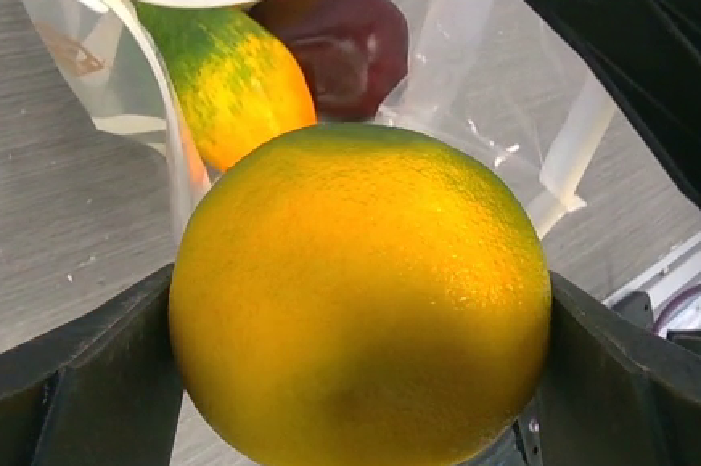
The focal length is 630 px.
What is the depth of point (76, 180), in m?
0.295
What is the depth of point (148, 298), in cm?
11.9
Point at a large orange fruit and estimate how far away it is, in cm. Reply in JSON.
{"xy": [360, 288], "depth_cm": 10.4}
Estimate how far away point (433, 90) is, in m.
0.429
